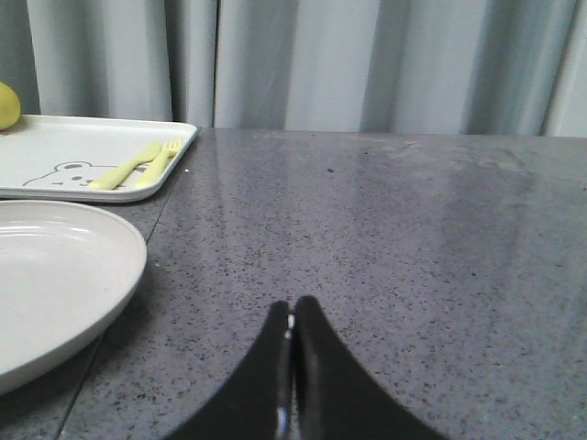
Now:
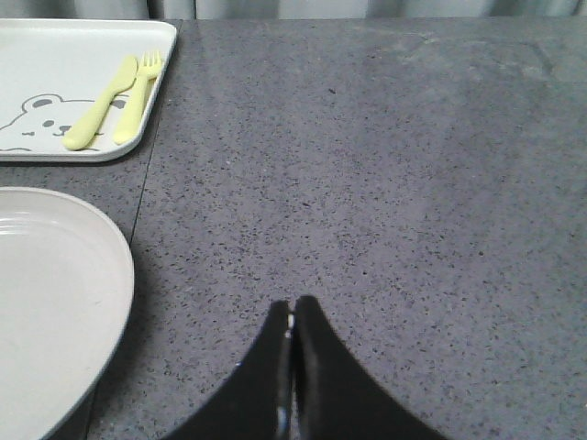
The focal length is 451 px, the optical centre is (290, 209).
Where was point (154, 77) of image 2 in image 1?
[174, 155]
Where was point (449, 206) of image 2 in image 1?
[441, 243]
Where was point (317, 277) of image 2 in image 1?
[318, 284]
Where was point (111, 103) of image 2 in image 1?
[134, 168]
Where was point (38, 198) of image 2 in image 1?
[63, 212]
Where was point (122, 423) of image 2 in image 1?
[118, 379]
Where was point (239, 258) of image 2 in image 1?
[244, 269]
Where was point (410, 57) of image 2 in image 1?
[398, 154]
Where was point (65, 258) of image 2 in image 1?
[79, 260]
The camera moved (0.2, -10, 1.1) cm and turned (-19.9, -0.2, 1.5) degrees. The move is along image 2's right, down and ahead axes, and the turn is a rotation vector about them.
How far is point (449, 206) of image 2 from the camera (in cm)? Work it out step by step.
In image 1: (441, 243)
Lens distortion: small
Without the rotation = (441, 243) rotated by (19.9, 0.2, -1.5) degrees = (447, 79)
Disparity in y = 79 - 206 = -127 px
Pixels from centre = 79 - 209 = -130 px
Depth = (focal length · move down - pixels from centre · move ahead) / disparity = (451 · (-10) - (-130) · 1.1) / (-127) = (-4510 - (-143)) / (-127) = -4367 / (-127) = 34.4 cm
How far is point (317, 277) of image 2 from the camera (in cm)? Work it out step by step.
In image 1: (318, 284)
Lens distortion: small
Without the rotation = (318, 284) rotated by (19.9, 0.2, -1.5) degrees = (320, 125)
Disparity in y = 125 - 277 = -152 px
Pixels from centre = 125 - 209 = -84 px
Depth = (focal length · move down - pixels from centre · move ahead) / disparity = (451 · (-10) - (-84) · 1.1) / (-152) = (-4510 - (-92.4)) / (-152) = -4417.6 / (-152) = 29.1 cm
